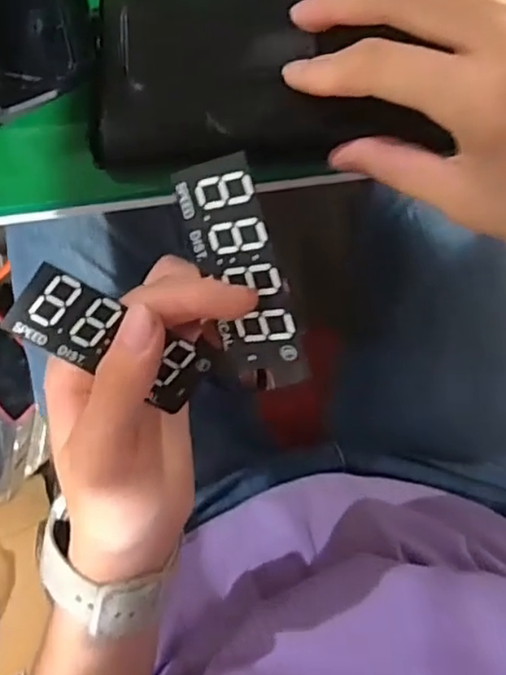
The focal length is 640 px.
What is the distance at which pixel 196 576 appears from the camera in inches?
16.55

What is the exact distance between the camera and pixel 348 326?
1.933 ft

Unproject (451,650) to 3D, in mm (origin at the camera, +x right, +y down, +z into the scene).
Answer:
(74, 117, 301)

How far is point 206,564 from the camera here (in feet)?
1.377

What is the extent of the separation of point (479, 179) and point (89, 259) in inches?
12.28

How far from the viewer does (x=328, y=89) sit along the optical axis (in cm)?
22.5

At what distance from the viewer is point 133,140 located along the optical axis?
25.7cm

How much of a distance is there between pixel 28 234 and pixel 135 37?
25.8 centimetres

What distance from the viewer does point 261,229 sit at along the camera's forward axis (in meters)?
0.225

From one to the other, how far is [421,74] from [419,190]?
0.050 meters

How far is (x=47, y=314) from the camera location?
226mm

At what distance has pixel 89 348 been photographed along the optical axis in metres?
0.236

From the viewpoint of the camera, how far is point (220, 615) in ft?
1.282

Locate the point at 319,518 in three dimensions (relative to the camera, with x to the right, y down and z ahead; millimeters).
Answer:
(35, 100, 421)

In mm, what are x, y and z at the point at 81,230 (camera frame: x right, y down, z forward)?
(-128, -80, 461)
